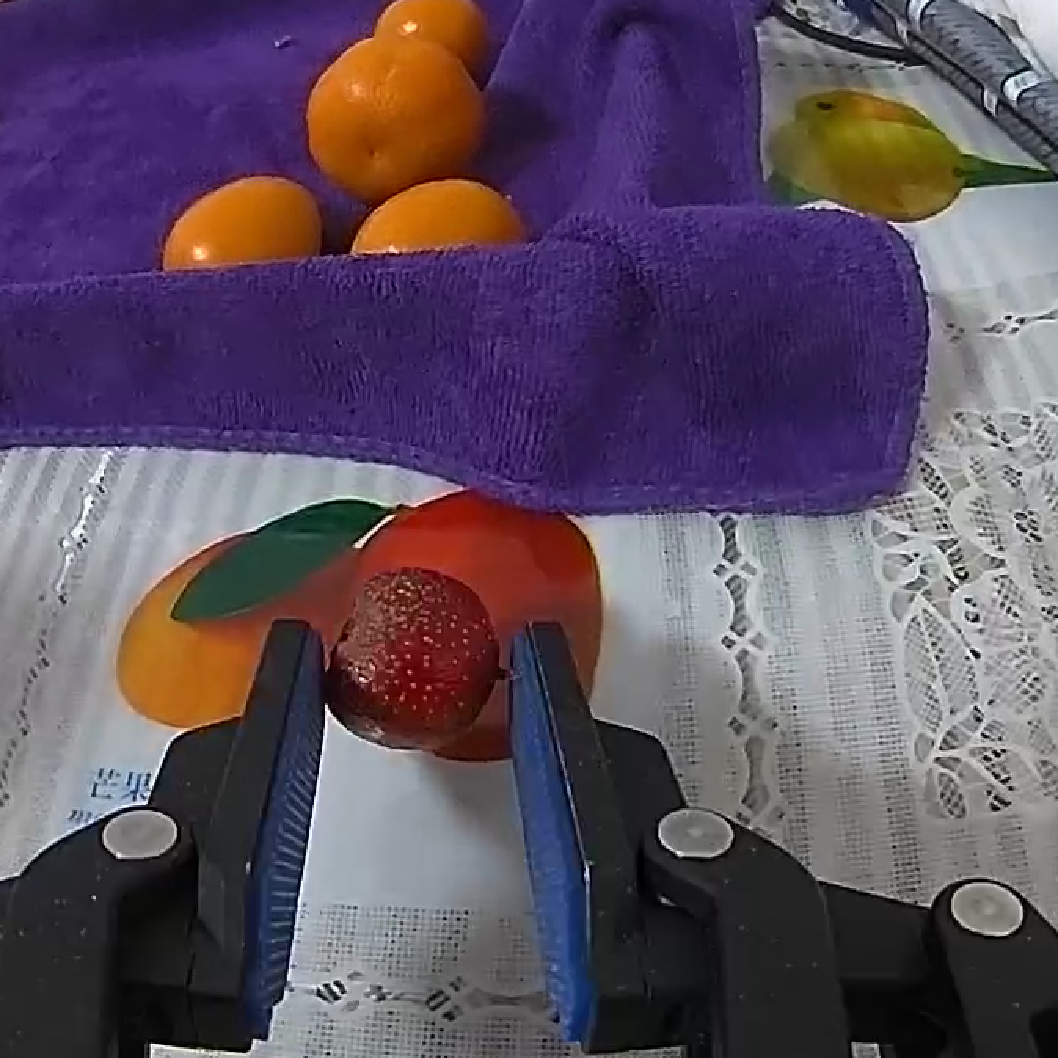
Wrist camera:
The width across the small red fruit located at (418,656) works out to 2.0cm.
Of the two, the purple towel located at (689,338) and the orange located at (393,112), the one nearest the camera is the purple towel.
